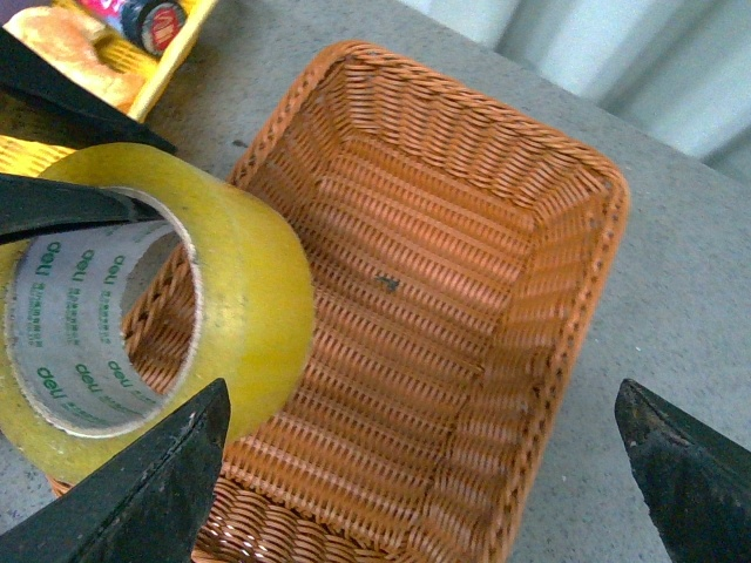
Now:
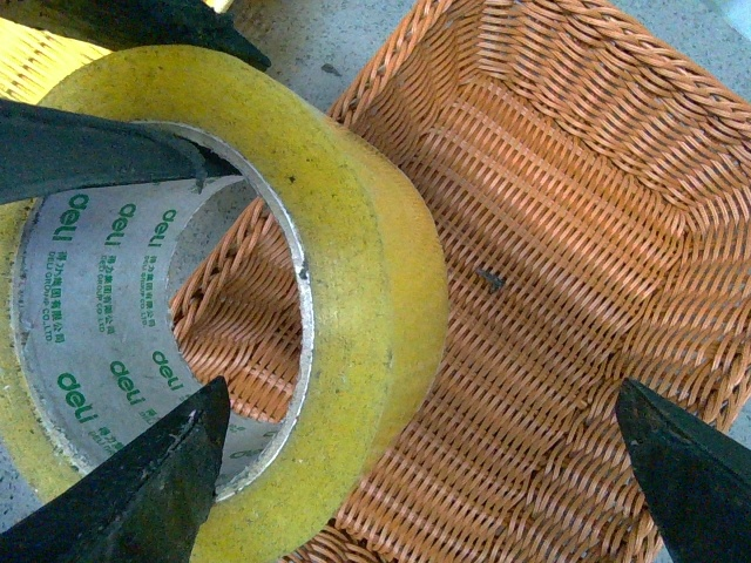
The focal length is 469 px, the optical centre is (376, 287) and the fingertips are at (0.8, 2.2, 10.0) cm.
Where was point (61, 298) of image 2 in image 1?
[40, 316]
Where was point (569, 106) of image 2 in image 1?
[427, 145]
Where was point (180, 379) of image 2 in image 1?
[130, 381]
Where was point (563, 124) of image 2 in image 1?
[426, 159]
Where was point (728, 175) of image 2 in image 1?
[549, 177]
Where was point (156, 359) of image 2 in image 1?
[111, 366]
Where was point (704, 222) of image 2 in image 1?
[546, 215]
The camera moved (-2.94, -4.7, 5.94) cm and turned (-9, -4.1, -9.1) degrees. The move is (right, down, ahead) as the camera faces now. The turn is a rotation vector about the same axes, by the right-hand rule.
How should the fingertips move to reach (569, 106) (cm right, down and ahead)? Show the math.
Same point in image 1: (427, 145)
Lens distortion: small
Corrected for the turn = (427, 145) rotated by (9, 4.1, 9.1) degrees = (495, 71)
Shift in x = 495 - 569 = -74 px
Pixels from centre = 495 - 376 = 119 px
Depth = (focal length · move right - pixels from centre · move ahead) / shift = (469 · (-2.94) - 119 · 5.94) / (-74) = (-1378.86 - 706.86) / (-74) = -2085.72 / (-74) = 28.2 cm
Right of the camera ≈ 11.8 cm
Down from the camera ≈ -11.0 cm
Offset = (right, down, depth) - fingertips = (11.8, -11.0, 28.2) - (0.8, 2.2, 10.0) = (11.0, -13.2, 18.2) cm
Would the fingertips close on that exact spot? no
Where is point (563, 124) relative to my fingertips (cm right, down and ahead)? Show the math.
Same point in image 1: (426, 159)
Lens distortion: small
Corrected for the turn = (426, 159) rotated by (9, 4.1, 9.1) degrees = (491, 87)
Shift in x = 491 - 563 = -72 px
Pixels from centre = 491 - 376 = 115 px
Depth = (focal length · move right - pixels from centre · move ahead) / shift = (469 · (-2.94) - 115 · 5.94) / (-72) = (-1378.86 - 683.1) / (-72) = -2061.96 / (-72) = 28.6 cm
Right of the camera ≈ 11.6 cm
Down from the camera ≈ -10.0 cm
Offset = (right, down, depth) - fingertips = (11.6, -10.0, 28.6) - (0.8, 2.2, 10.0) = (10.8, -12.2, 18.6) cm
Would the fingertips close on that exact spot? no
